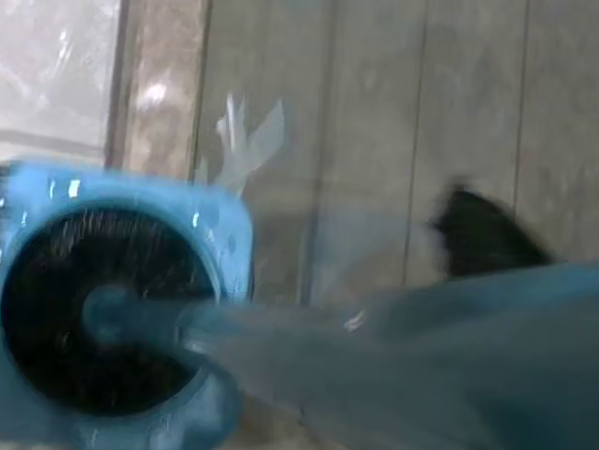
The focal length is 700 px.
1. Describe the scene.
The view is blurry and looks down at a tiled floor. A blue, rounded-square object with a dark round middle is on the left, and a long teal shape stretches from it to the right. A pale, ragged shape and a dark object are also in view.
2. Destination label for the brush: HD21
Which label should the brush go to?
The brush should go to the label HD21.
3. Range to the point at [153, 123]? Roughly is fine.
about 36 centimetres
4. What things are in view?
Blue holder, teal handle, floor tiles, pale ragged shape, dark object
5. How far is the toilet brush @ [107, 319] from me, looking through this camera? Roughly is fine.
about 23 centimetres
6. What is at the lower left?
It is a blue, square-shaped holder with a round black middle.
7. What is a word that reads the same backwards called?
A word that reads the same backwards is called a palindrome.
8. distance from the toilet brush @ [107, 319] to the point at [592, 130]? Roughly is fine.
about 40 centimetres
